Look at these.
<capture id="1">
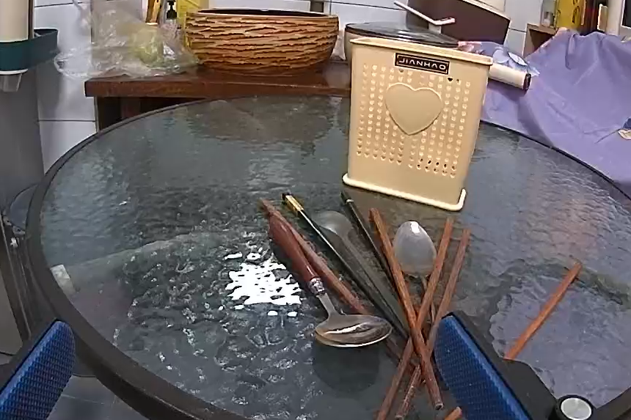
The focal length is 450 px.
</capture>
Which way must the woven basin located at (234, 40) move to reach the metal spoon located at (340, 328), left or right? right
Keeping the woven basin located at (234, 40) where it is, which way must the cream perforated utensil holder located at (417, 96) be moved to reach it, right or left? left
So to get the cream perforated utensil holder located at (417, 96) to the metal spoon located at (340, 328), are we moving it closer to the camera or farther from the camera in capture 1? closer
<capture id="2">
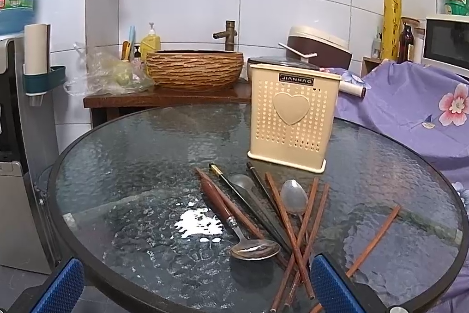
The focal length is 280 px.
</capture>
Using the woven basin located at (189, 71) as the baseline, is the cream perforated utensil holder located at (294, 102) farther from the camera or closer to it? closer
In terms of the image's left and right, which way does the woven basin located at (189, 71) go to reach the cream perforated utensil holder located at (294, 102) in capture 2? right
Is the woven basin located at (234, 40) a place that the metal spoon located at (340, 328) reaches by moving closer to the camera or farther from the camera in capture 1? farther
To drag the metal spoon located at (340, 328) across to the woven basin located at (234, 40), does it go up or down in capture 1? up
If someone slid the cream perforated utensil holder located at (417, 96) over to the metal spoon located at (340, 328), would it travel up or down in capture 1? down
